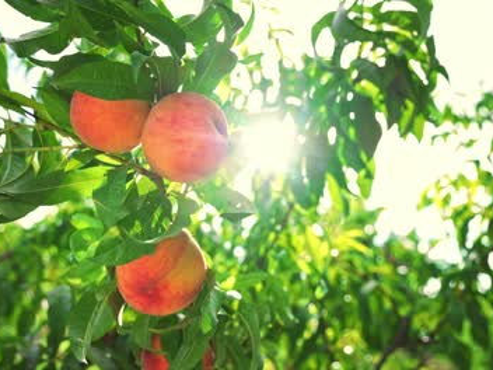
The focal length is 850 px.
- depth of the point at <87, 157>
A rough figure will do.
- 69 centimeters
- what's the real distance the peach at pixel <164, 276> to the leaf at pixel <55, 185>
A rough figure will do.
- 11 centimeters
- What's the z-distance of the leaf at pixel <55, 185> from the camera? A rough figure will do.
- 67 centimeters
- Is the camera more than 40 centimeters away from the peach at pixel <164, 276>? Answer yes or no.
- yes
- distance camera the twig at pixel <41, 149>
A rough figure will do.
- 69 centimeters
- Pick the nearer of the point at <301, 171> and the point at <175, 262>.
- the point at <175, 262>
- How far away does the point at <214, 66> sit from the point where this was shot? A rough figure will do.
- 64 centimeters
